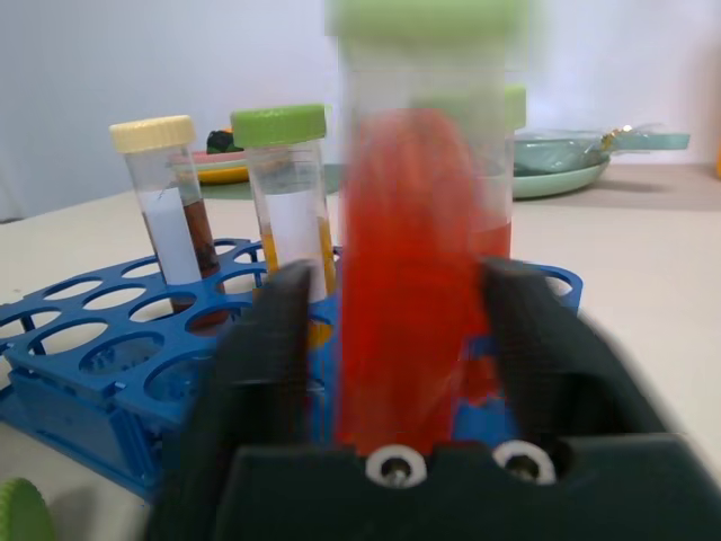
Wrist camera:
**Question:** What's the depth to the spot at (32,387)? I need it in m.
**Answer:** 0.160 m

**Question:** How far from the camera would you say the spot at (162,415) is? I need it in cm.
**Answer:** 12.2 cm

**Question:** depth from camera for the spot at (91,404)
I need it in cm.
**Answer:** 14.4 cm

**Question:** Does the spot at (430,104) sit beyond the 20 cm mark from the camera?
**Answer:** nope

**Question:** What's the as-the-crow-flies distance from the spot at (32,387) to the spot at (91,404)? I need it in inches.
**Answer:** 1.4 in

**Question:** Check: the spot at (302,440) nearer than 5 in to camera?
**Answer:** yep

